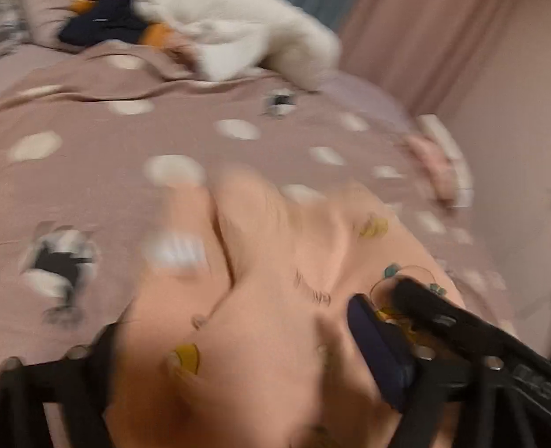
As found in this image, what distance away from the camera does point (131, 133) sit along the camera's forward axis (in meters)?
0.309

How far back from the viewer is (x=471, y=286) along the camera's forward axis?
430mm

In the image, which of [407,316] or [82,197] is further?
[82,197]

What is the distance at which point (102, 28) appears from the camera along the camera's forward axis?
1.274ft

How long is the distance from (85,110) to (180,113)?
0.510 feet

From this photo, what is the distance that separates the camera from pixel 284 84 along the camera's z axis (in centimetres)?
55.3

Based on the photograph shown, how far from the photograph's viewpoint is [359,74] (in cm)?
119.0

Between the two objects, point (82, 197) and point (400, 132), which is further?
point (400, 132)

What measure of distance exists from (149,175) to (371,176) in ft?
1.432

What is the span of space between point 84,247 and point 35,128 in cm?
21.1

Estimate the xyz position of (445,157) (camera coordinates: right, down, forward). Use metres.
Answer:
(0.481, -0.185, 0.635)

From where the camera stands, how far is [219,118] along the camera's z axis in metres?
0.434

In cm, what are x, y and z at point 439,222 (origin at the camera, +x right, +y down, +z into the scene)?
(39.3, -0.4, 56.3)

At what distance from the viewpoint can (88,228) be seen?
19.1cm

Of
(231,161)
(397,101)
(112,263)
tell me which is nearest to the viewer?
(112,263)

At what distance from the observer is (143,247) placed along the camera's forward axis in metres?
0.207

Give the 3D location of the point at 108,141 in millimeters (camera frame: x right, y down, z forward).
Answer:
(-205, -104, 279)

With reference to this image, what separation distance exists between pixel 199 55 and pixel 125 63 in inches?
6.08

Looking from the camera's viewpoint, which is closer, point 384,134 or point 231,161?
point 231,161

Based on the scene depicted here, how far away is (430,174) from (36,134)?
2.802 ft

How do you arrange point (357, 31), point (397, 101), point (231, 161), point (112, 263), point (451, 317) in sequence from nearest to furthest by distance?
point (451, 317) < point (112, 263) < point (231, 161) < point (357, 31) < point (397, 101)

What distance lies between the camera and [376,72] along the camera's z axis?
1.181 meters

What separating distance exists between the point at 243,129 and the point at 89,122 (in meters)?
0.251
